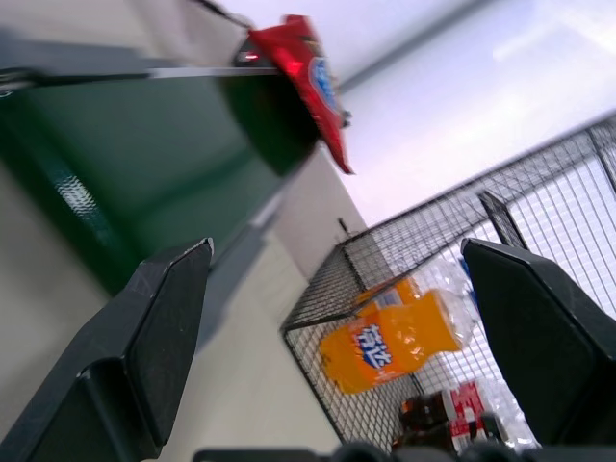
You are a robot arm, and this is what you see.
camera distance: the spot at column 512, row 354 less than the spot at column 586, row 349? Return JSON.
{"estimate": false}

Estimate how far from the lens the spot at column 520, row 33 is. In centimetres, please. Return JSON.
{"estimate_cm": 74.0}

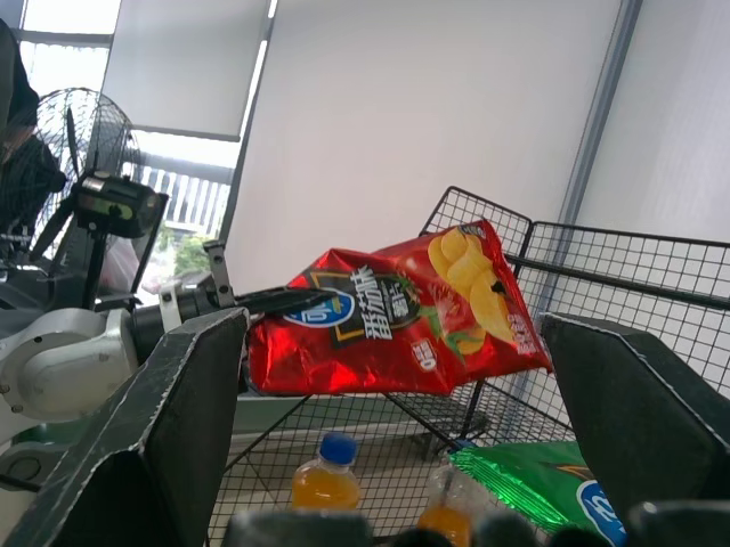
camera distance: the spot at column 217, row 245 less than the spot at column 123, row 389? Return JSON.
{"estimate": false}

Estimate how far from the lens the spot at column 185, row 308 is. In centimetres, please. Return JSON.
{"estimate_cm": 29.2}

